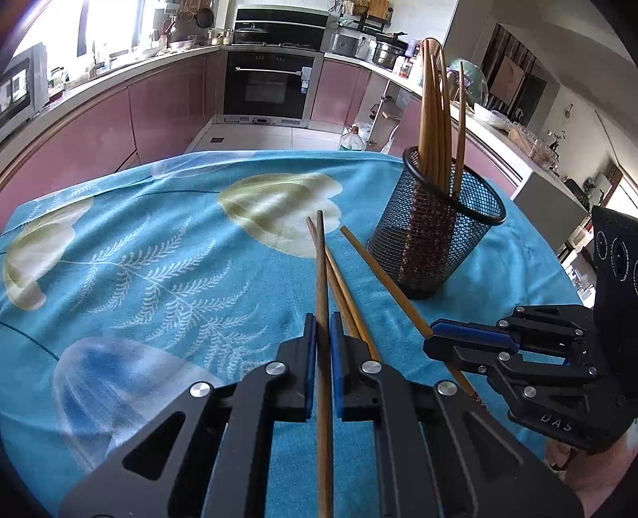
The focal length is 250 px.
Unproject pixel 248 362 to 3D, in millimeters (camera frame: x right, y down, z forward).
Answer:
(-46, 65, 140)

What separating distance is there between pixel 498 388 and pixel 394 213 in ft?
0.454

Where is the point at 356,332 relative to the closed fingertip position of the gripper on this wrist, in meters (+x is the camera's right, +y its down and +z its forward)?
(0.025, 0.017, 0.034)

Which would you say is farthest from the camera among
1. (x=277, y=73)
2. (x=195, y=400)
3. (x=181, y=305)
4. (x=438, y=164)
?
(x=277, y=73)

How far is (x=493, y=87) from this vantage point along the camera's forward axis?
216.0 cm

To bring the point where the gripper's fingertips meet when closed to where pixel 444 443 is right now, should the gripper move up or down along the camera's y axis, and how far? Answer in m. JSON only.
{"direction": "down", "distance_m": 0.018}

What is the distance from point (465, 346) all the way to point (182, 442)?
13.9cm

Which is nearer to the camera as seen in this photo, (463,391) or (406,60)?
(463,391)

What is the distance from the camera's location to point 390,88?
1.276 metres

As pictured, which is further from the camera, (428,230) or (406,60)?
(406,60)

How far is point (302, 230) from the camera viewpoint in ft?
0.728

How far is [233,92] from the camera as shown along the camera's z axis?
1758mm

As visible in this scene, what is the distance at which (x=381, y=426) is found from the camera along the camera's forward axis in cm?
5.9

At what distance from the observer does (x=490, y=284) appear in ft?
0.762

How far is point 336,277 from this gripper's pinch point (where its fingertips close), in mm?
67

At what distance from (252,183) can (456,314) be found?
0.241m

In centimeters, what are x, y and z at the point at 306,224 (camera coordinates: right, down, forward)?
(-1.4, -3.2, 22.7)

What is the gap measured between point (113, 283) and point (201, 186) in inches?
5.27

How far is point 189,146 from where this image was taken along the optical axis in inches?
58.46

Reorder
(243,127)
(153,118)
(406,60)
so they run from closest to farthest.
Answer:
1. (153,118)
2. (406,60)
3. (243,127)

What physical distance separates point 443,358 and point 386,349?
0.048m

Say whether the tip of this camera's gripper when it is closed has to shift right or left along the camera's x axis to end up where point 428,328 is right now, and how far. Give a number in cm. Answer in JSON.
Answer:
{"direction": "right", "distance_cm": 6.4}

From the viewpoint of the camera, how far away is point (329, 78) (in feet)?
5.770

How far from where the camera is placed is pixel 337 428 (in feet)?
0.405

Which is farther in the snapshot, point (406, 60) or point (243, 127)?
point (243, 127)

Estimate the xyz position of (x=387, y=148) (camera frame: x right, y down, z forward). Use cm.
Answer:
(42.3, -70.0, 142.6)

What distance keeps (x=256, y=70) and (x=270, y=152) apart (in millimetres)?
2069
